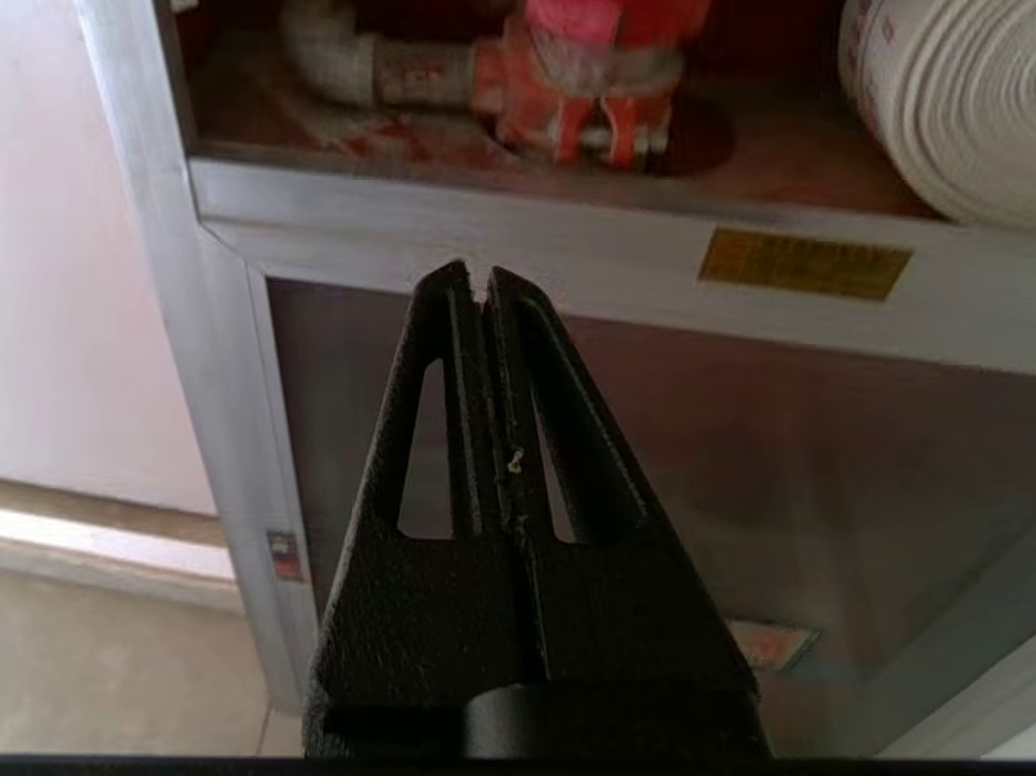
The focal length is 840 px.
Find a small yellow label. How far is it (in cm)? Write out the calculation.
Position in the image: (805, 262)
Endpoints: (706, 252), (900, 277)
Size in pixels = sqrt((900 - 706)^2 + (277 - 252)^2) = 196 px
Actual size ≈ 9.0 cm
Distance from the camera = focal length * actual size / size in pixels = 840 * 9.0 / 196 = 38.6 cm
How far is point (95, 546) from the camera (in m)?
1.177
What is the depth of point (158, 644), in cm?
119.3
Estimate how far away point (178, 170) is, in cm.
41.9
